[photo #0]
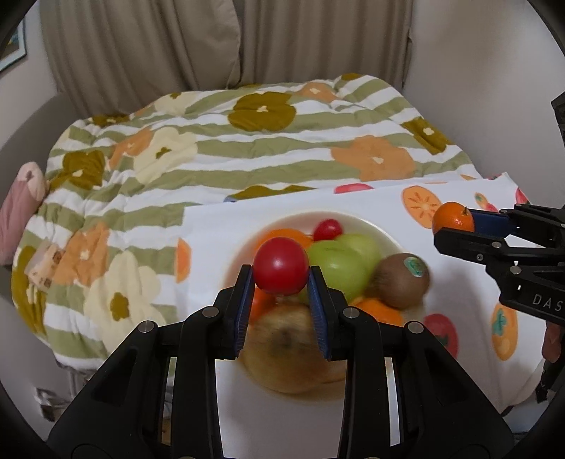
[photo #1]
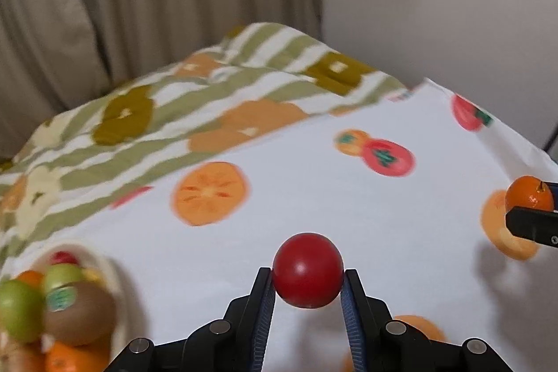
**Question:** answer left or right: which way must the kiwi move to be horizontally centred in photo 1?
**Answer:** right

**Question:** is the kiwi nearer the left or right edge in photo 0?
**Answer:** right

